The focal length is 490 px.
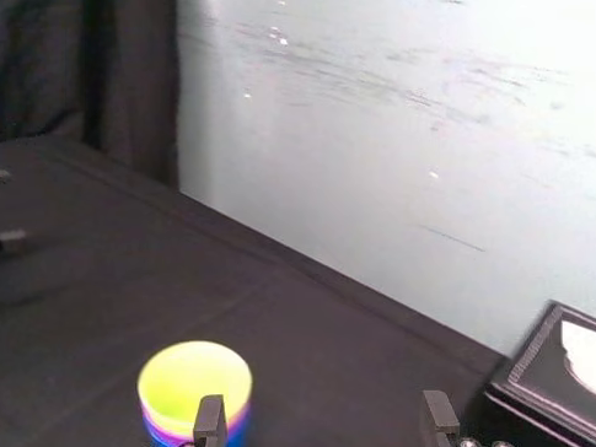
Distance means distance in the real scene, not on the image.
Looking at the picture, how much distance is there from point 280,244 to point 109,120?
1.696 ft

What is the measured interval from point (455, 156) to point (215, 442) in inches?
24.70

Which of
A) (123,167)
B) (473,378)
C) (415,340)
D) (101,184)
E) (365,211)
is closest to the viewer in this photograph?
(473,378)

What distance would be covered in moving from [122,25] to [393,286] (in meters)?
0.656

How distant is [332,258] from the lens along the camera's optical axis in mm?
939

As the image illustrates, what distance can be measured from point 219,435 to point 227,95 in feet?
2.917

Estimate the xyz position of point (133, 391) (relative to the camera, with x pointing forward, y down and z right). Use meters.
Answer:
(0.396, 0.141, -0.138)

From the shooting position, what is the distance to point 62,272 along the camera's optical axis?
0.529 meters

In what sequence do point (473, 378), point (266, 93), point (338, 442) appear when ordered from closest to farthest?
point (338, 442) < point (473, 378) < point (266, 93)

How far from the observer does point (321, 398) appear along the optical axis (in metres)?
0.404

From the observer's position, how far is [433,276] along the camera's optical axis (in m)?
0.796

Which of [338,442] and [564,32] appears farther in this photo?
[564,32]

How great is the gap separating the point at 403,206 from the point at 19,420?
60.5cm

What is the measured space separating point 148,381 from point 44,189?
0.516 meters

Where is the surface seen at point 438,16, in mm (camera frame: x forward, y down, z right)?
(657, -273, 185)

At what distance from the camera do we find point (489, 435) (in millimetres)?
320

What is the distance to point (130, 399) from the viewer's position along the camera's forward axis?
1.273 feet

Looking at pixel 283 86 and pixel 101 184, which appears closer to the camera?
pixel 101 184

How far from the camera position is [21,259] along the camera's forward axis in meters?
0.543

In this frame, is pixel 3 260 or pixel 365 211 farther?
pixel 365 211

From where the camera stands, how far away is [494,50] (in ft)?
2.045

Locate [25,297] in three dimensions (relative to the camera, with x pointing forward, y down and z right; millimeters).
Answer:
(487, 76, -280)

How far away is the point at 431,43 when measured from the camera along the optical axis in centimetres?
67.3
